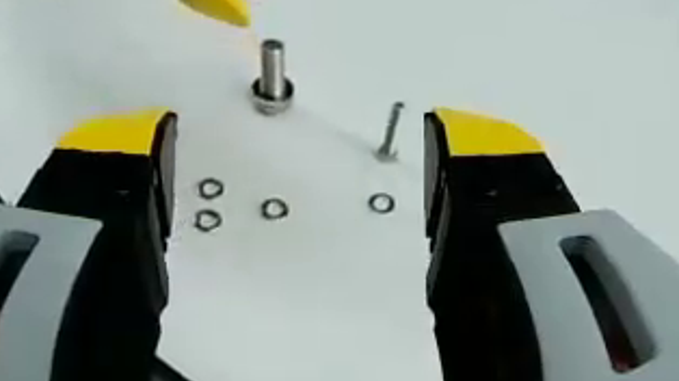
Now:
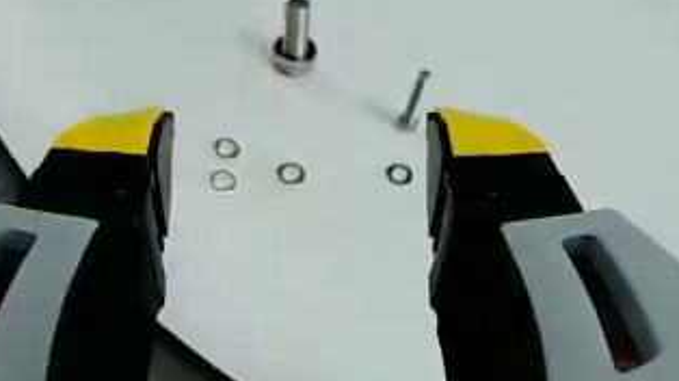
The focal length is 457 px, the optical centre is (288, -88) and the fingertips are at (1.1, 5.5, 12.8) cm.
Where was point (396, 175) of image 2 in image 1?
[379, 204]
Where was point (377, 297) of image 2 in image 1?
[366, 322]
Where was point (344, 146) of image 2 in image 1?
[326, 179]
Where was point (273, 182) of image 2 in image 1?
[258, 219]
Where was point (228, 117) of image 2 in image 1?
[211, 158]
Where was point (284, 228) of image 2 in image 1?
[271, 262]
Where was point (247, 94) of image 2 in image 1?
[229, 134]
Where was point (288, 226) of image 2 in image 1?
[275, 260]
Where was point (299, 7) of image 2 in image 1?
[274, 49]
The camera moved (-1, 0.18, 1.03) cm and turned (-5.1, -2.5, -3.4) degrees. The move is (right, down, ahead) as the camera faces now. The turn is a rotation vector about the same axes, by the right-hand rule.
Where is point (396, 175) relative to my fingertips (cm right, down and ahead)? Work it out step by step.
In image 1: (379, 204)
Lens distortion: too large to triangulate
Estimated depth ≈ 27.5 cm
Right of the camera ≈ 7.6 cm
Down from the camera ≈ 18.4 cm
From the fingertips = (right, down, depth) - fingertips = (7.6, 18.4, 27.5) - (1.1, 5.5, 12.8) = (6.5, 12.9, 14.7) cm
Is that point where the fingertips would close? no
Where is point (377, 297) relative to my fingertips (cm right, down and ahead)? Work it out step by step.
In image 1: (366, 322)
Lens distortion: too large to triangulate
Estimated depth ≈ 19.3 cm
Right of the camera ≈ 5.2 cm
Down from the camera ≈ 22.6 cm
From the fingertips = (right, down, depth) - fingertips = (5.2, 22.6, 19.3) - (1.1, 5.5, 12.8) = (4.1, 17.1, 6.5) cm
Is that point where the fingertips would close? no
